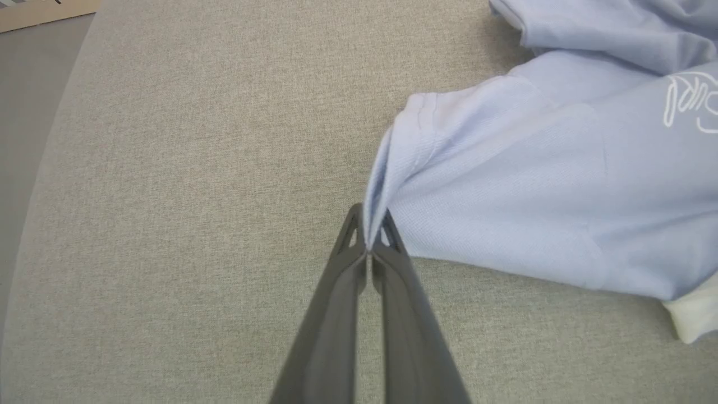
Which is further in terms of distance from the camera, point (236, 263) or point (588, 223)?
point (236, 263)

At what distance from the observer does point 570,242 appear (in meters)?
0.136

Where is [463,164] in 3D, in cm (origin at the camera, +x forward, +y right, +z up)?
(13.4, 5.2, 1.3)

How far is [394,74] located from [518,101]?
88 millimetres

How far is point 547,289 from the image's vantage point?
0.159m

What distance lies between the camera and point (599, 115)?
14.2cm

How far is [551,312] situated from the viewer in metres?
0.157

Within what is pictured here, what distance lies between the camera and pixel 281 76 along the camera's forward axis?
21.0cm

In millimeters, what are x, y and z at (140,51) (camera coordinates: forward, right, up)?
(243, -199, 129)

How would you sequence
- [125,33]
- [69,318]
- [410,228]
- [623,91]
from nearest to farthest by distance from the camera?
[410,228]
[623,91]
[69,318]
[125,33]

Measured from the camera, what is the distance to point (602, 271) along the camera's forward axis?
13.3 centimetres

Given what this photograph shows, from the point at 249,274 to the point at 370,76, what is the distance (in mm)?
161

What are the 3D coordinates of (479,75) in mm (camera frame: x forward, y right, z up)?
(195, 88, 84)

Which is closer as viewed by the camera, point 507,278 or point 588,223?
point 588,223

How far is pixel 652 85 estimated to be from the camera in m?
0.153

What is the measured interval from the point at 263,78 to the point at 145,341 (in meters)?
0.200

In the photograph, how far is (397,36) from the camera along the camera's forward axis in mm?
212

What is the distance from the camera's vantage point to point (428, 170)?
0.134 metres

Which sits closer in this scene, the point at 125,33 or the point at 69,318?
the point at 69,318

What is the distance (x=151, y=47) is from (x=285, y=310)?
0.260m

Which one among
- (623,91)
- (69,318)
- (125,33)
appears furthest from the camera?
(125,33)

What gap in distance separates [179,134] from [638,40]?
317 millimetres

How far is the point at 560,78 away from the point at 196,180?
9.88 inches
